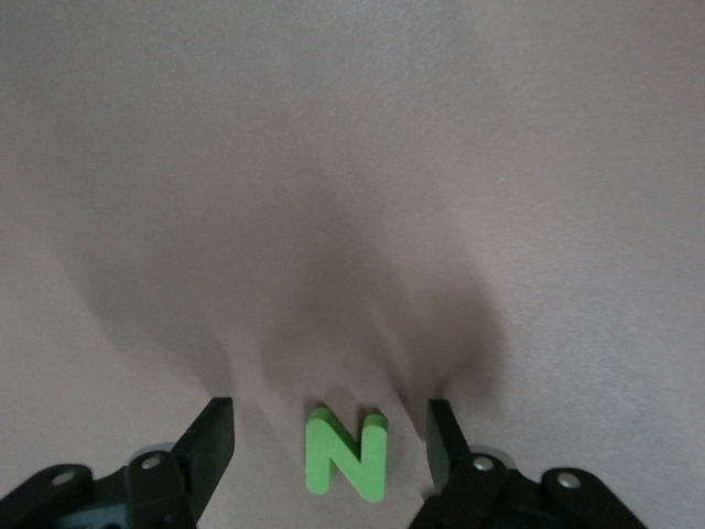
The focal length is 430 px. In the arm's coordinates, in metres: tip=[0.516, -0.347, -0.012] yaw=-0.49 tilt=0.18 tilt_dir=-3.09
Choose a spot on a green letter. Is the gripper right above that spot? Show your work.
Green letter: at (332, 446)
Where the gripper would land: (329, 430)
Offset right in the image ≈ 0.003 m
Offset up in the image ≈ -0.001 m
Image right, in the arm's axes = (cos(yaw), sin(yaw)) = (cos(-0.49), sin(-0.49)) = (0.882, -0.471)
Image up, in the arm's axes = (-sin(yaw), cos(yaw)) = (0.471, 0.882)
Move = offset right × image right + offset up × image up = 0.003 × (0.882, -0.471) + (-0.001) × (0.471, 0.882) = (0.002, -0.002) m
Target = tip + move = (0.516, -0.347) + (0.002, -0.002) = (0.518, -0.349) m
Length of the move = √(0.002² + (-0.002)²) = 0.003 m
Lined up (within 0.02 m)? 0.003 < 0.02, so yes
